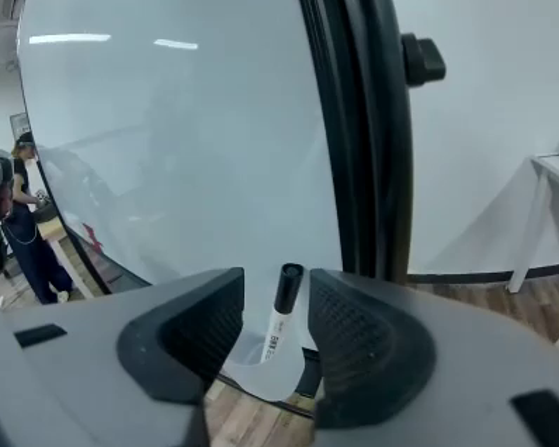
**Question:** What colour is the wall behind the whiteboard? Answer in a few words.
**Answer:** White or pale grey

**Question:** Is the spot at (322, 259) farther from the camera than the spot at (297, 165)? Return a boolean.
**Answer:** True

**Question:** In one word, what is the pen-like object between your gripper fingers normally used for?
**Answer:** Writing

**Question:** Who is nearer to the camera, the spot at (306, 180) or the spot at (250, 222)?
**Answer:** The spot at (306, 180)

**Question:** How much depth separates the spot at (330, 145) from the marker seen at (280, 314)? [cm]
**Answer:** 6.0 centimetres

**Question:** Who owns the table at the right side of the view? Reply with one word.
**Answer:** Unknown

